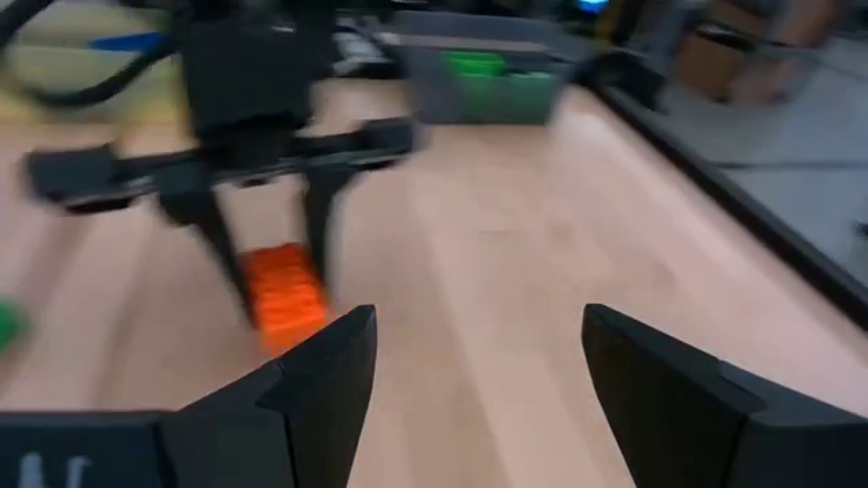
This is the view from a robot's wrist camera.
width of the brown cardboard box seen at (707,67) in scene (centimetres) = 41
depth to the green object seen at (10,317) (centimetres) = 23
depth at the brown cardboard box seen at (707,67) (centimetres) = 297
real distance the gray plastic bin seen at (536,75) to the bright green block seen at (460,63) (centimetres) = 9
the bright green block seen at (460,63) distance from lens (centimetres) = 51
